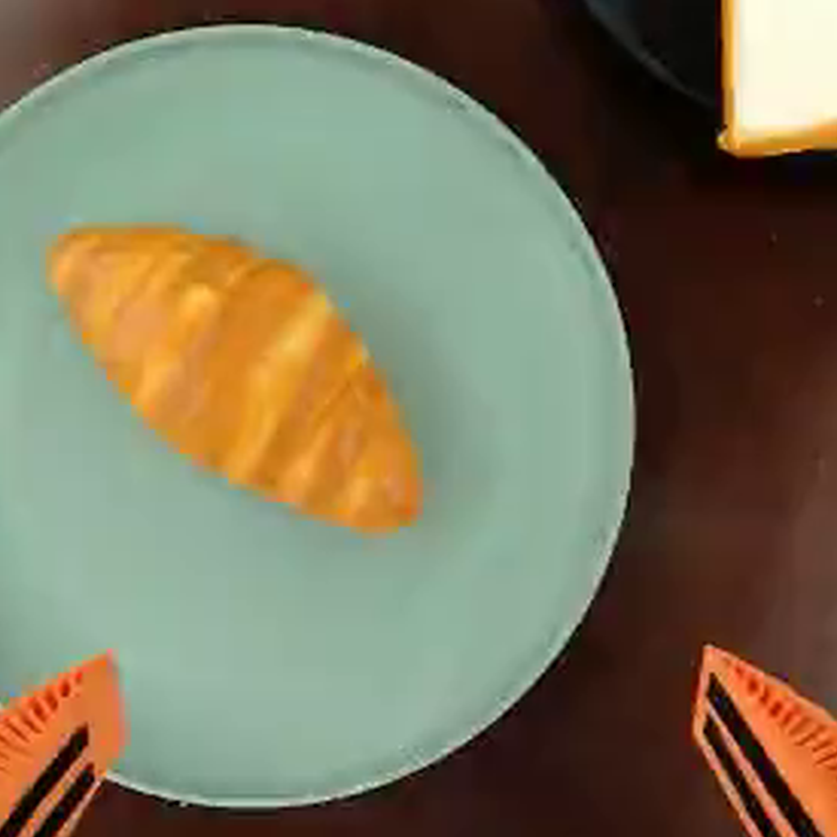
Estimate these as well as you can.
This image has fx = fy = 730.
Is more or less of the croissant found on the photo's left half than on its right half?
A. less
B. more
Answer:
B
When the croissant is dragged toward the photo's centre, which side of it leads, right or left?
A. left
B. right
Answer:
B
